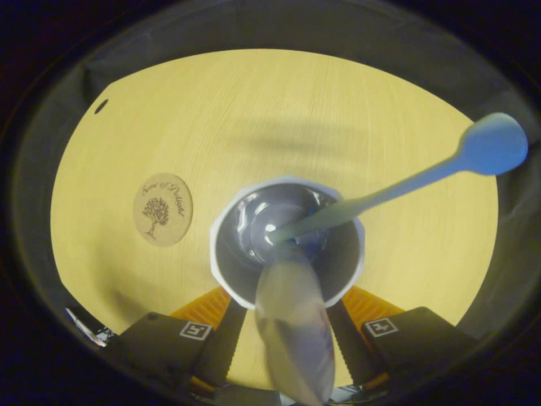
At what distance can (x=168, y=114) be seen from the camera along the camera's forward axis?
0.20m

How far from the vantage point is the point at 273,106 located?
0.20m

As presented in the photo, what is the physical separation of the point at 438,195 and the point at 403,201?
0.07 m

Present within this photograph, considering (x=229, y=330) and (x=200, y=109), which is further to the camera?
(x=200, y=109)

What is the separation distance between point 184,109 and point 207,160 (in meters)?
0.11

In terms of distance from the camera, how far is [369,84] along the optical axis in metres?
0.19

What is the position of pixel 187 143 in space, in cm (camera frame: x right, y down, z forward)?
(-10.3, -8.3, 19.6)

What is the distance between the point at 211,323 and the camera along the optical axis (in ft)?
0.24

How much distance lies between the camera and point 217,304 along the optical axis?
97 millimetres

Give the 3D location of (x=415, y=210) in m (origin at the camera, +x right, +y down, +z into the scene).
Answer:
(0.171, 0.009, 0.164)

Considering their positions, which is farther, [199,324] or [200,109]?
[200,109]

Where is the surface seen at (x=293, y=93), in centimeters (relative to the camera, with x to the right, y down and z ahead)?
(2.7, -16.5, 19.7)

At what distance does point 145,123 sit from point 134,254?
0.722 ft

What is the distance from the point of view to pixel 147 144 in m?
0.20

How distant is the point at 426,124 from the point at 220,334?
1.194ft

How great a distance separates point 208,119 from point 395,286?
0.33 meters

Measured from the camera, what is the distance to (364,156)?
0.18 meters

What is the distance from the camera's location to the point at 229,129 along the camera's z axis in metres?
0.20

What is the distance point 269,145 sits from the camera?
0.19 meters

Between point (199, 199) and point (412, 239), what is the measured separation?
0.25 meters

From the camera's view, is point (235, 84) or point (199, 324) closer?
point (199, 324)
